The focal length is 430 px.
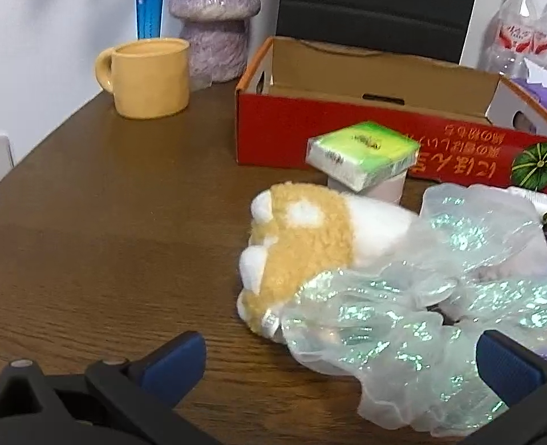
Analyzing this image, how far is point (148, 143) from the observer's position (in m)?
0.426

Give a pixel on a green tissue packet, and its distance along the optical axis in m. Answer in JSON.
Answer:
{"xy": [360, 155], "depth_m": 0.265}

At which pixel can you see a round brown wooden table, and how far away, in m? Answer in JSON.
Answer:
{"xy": [78, 246], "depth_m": 0.290}

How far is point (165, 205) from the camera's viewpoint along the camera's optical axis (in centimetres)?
33.6

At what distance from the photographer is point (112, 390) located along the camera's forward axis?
0.269 feet

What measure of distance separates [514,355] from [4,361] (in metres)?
0.252

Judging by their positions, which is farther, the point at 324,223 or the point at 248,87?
the point at 248,87

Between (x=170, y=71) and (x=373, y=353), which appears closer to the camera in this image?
(x=373, y=353)

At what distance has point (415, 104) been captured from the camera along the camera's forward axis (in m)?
0.558

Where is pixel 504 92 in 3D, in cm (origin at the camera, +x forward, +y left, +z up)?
(50.7, -31.3, 18.4)

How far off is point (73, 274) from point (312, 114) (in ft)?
0.743

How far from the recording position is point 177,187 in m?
0.357

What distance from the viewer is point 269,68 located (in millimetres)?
523

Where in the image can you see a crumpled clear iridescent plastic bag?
[403, 326]

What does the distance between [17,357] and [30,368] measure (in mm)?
159

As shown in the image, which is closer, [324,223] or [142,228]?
[324,223]

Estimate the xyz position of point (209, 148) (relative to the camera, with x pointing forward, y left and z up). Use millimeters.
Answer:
(421, 66, 74)

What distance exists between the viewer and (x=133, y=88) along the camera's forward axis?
45.3cm

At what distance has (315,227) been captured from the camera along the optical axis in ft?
0.751

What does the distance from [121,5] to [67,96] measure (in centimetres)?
21.3
